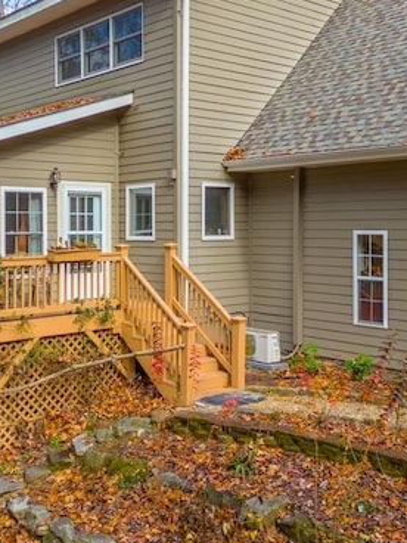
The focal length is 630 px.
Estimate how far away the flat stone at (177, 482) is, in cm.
596.5
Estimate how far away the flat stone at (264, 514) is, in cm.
517.2
